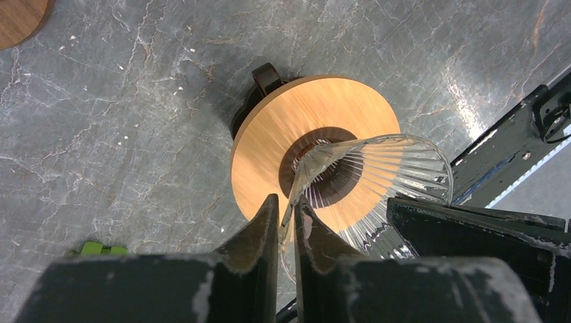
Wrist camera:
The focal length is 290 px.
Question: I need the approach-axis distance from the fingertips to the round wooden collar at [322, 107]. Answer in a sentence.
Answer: The gripper's remaining advance to be level with the round wooden collar at [322, 107] is 2.1 inches.

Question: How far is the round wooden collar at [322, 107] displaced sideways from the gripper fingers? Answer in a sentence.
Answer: The left/right gap between the gripper fingers and the round wooden collar at [322, 107] measures 0.8 inches right.

